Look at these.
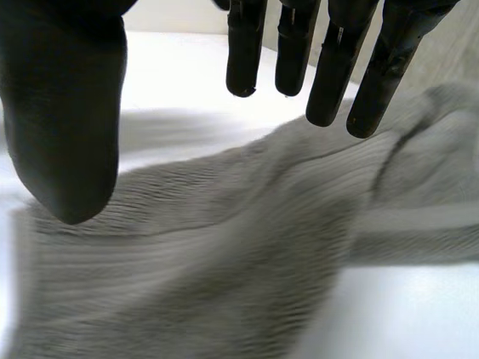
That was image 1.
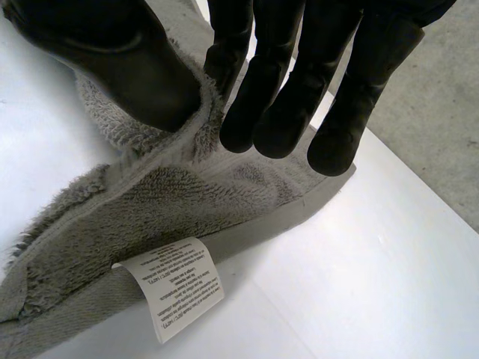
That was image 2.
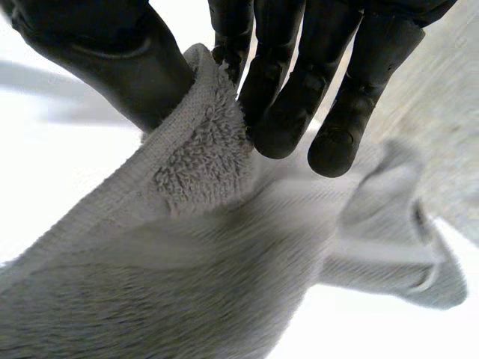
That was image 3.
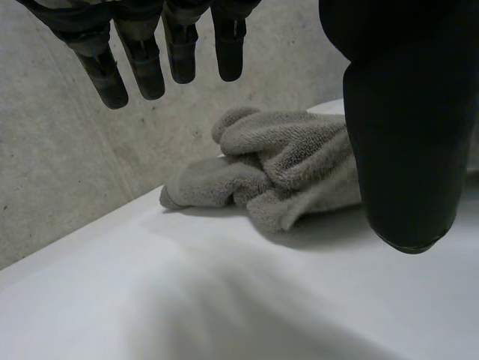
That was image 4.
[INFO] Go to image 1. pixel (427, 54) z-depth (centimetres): 61.0
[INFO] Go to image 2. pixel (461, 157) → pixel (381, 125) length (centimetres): 15.5
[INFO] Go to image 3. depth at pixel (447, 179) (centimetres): 56.9
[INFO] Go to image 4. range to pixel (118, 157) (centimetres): 64.5
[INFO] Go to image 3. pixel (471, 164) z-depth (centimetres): 54.3
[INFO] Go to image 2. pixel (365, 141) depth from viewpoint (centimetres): 56.6
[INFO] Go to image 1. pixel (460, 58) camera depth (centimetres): 57.5
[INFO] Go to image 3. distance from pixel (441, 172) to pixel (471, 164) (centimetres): 4.9
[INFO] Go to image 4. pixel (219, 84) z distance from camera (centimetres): 77.5
